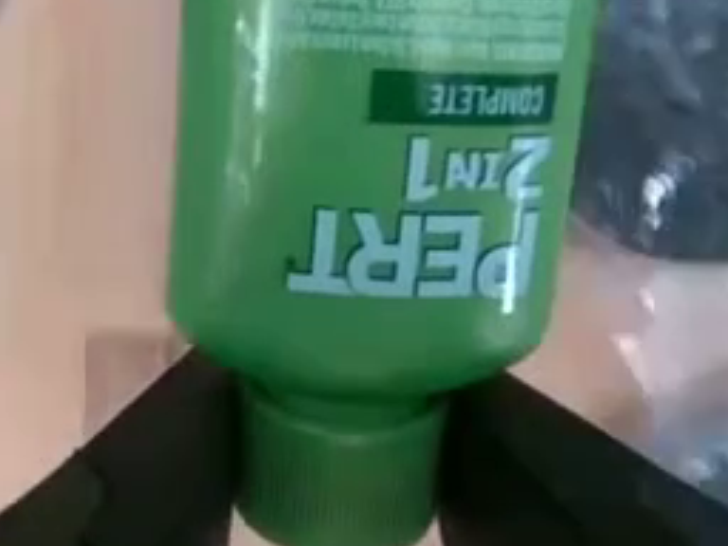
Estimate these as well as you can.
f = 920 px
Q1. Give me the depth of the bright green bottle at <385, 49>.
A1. approximately 74 mm

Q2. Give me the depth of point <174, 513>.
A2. approximately 65 mm

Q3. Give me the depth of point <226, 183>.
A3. approximately 80 mm

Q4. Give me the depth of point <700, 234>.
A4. approximately 143 mm

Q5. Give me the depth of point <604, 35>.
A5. approximately 130 mm

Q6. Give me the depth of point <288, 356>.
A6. approximately 83 mm

